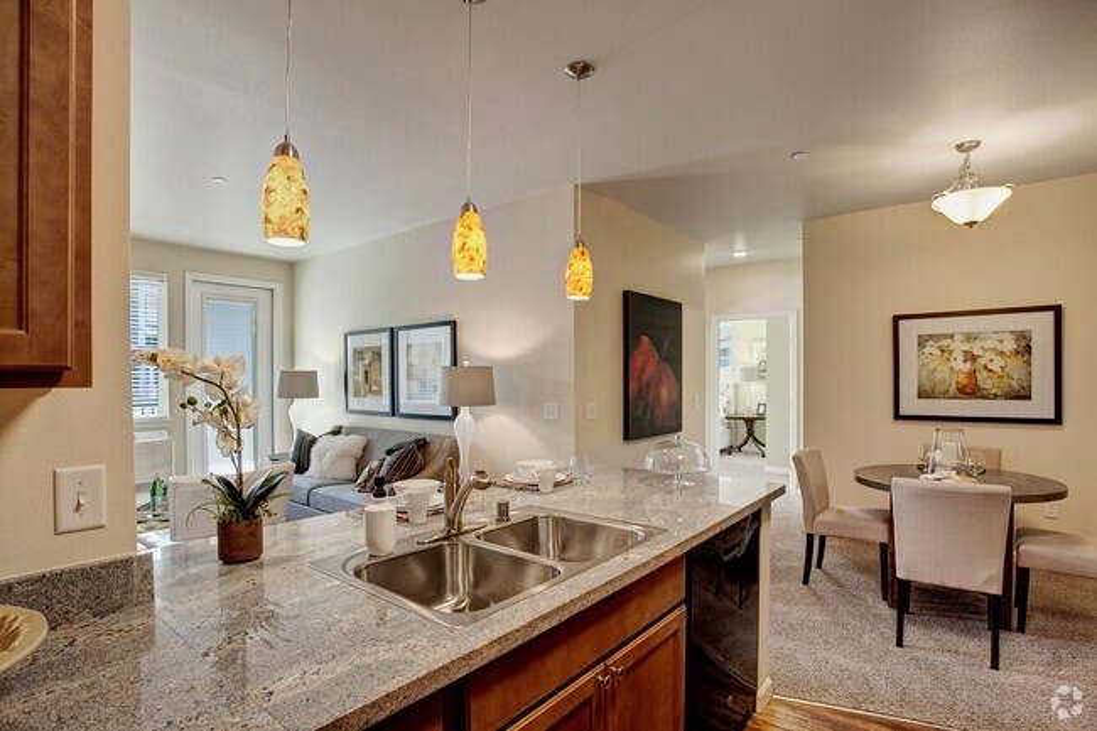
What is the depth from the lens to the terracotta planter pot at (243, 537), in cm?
139.8
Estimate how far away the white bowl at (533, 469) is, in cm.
248.6
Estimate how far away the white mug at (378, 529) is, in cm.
145.9
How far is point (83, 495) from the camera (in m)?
1.08
